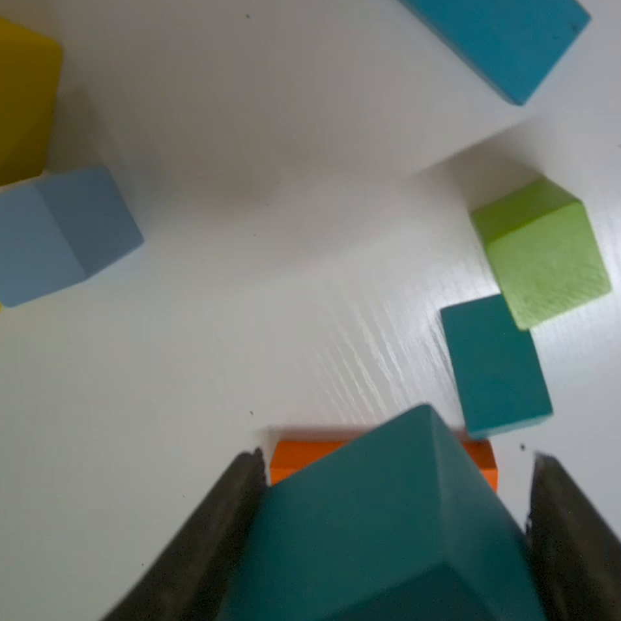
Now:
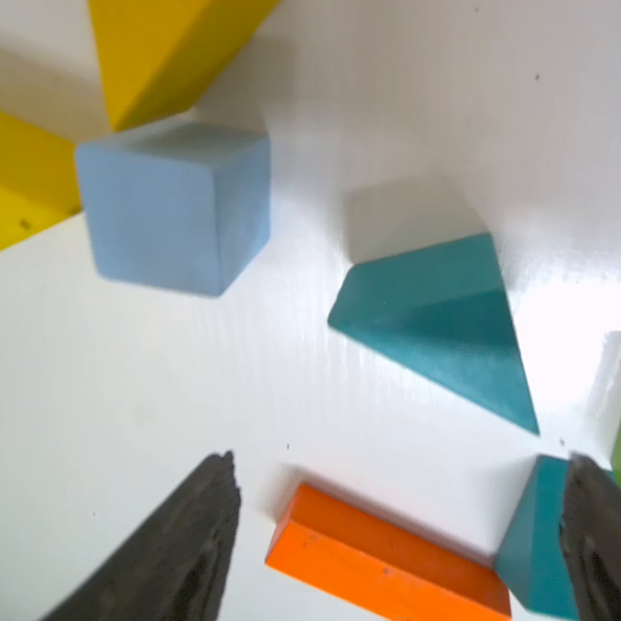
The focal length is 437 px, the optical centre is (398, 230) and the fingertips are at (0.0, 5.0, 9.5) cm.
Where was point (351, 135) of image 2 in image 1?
[164, 128]
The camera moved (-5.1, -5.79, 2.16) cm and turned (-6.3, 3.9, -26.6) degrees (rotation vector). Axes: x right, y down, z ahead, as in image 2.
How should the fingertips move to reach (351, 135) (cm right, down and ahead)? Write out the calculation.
Match in image 1: (164, 128)
Lens distortion: small
With the camera's turn undone = (164, 128) rotated by (6.3, -3.9, 26.6) degrees = (202, -38)
Parallax in y = -38 − 135 = -173 px
Pixels from centre = -38 − 230 = -268 px
Depth = (focal length × move down − pixels from centre × move ahead) ÷ parallax = (437 × (-5.79) − (-268) × 2.16) ÷ (-173) = (-2530.23 − (-578.88)) ÷ (-173) = -1951.35 ÷ (-173) = 11.3 cm
Right of the camera ≈ -1.2 cm
Down from the camera ≈ -2.3 cm
Offset = (right, down, depth) − fingertips = (-1.2, -2.3, 11.3) − (0.0, 5.0, 9.5) = (-1.2, -7.3, 1.8) cm
Between the fingers? no
